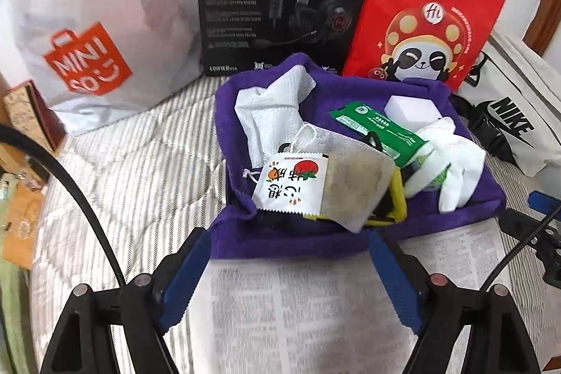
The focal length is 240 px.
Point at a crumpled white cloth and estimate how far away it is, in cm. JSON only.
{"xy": [271, 107], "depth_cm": 23.4}
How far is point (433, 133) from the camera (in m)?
0.241
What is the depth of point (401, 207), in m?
0.210
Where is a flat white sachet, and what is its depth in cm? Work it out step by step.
Location: (290, 183)
Edge pixels: (259, 177), (324, 187)
Span in pixels = sqrt((324 - 259)^2 + (187 - 177)^2) = 66 px
Physical span ≈ 6.3 cm
Depth = focal length * physical span / span in pixels = 240 * 6.3 / 66 = 22.9 cm
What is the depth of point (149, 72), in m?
0.234
